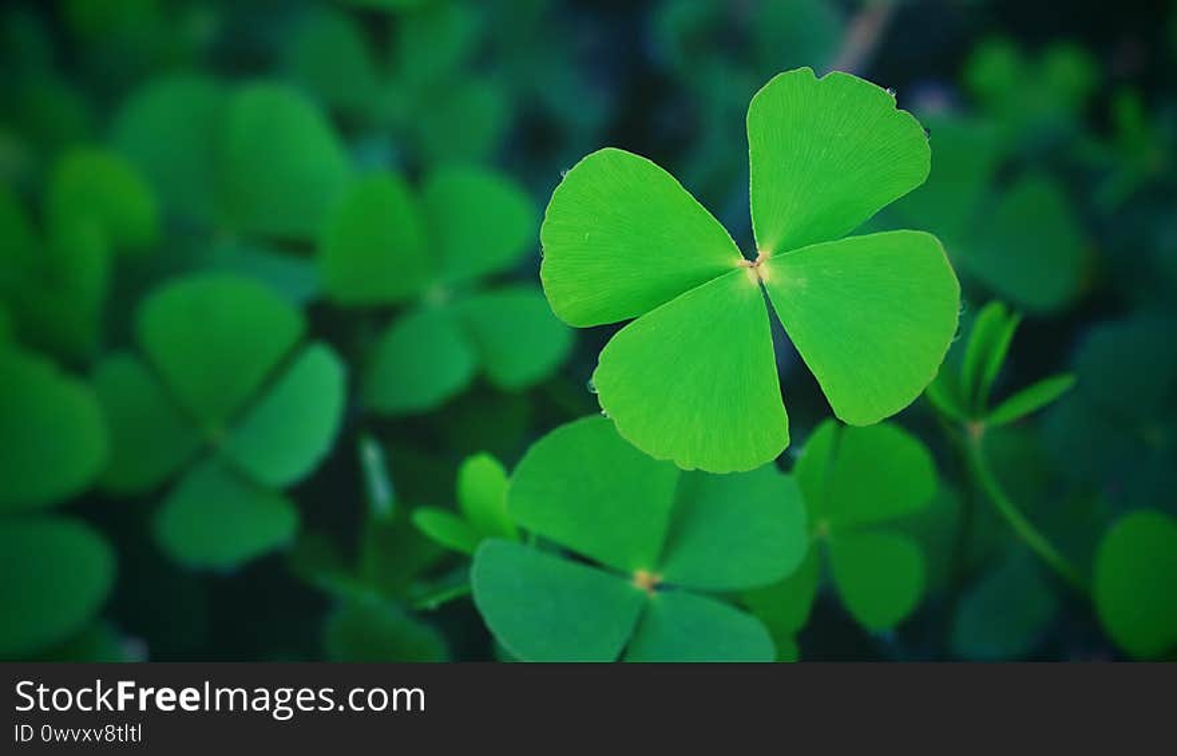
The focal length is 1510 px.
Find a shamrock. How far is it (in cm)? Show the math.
Location: (717, 289)
Endpoints: (601, 353), (926, 173)
Size in pixels = √((926 − 601)² + (353 − 173)²) = 372 px
True size ≈ 2.6 cm
Depth = focal length × true size ÷ size in pixels = 1510 × 2.6 ÷ 372 = 10.6 cm
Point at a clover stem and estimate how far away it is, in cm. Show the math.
Location: (1019, 517)
Endpoints: (965, 442), (1082, 594)
Size in pixels = √((1082 − 965)² + (594 − 442)²) = 192 px
True size ≈ 1.7 cm
Depth = focal length × true size ÷ size in pixels = 1510 × 1.7 ÷ 192 = 13.4 cm
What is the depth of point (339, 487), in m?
0.173
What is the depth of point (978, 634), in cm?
15.2
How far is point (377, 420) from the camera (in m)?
0.178
